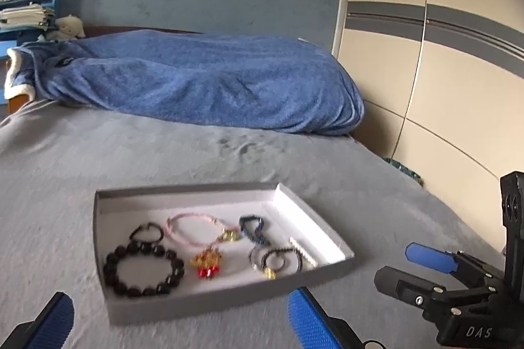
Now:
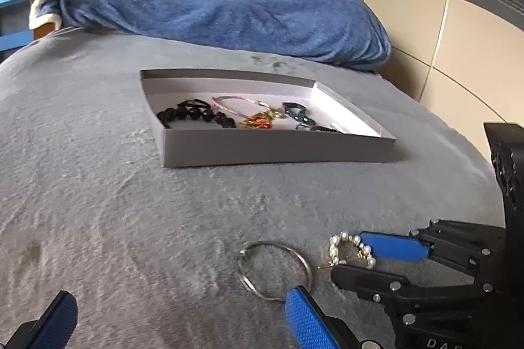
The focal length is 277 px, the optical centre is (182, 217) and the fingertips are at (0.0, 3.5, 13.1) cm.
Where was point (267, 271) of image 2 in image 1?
out of view
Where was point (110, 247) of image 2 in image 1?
out of view
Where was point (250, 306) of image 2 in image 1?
out of view
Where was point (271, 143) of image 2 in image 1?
[213, 299]
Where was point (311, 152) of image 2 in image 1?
[257, 296]
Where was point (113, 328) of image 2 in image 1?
out of view
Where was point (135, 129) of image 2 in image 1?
[87, 269]
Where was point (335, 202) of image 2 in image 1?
out of view
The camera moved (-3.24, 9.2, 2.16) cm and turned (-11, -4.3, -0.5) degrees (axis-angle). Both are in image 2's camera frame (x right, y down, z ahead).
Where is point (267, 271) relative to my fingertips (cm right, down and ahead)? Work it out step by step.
Match in image 1: out of view, so can't triangulate
Estimated depth ≈ 16.1 cm
Right of the camera ≈ 5.2 cm
Down from the camera ≈ 3.3 cm
From the fingertips = (right, down, depth) - fingertips = (5.2, 3.3, 16.1) - (0.0, 3.5, 13.1) = (5.2, -0.2, 3.0) cm
Between the fingers? no
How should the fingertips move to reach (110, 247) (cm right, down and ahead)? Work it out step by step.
Match in image 1: out of view, so can't triangulate
Estimated depth ≈ 16.6 cm
Right of the camera = (x - centre x) · depth / focal length = (110 - 182) · 16.6 / 277 = -4.3 cm
Down from the camera = (y - centre y) · depth / focal length = (247 - 217) · 16.6 / 277 = 1.8 cm
From the fingertips = (right, down, depth) - fingertips = (-4.3, 1.8, 16.6) - (0.0, 3.5, 13.1) = (-4.3, -1.7, 3.5) cm
Between the fingers? no
